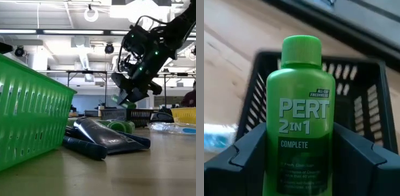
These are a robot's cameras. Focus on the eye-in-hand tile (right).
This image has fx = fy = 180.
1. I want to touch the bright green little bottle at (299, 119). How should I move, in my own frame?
Left 0.3 cm, then up 1.7 cm, then back 2.1 cm
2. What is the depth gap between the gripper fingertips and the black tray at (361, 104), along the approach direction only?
5.9 cm
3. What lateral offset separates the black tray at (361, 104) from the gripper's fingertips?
Right 6.4 cm
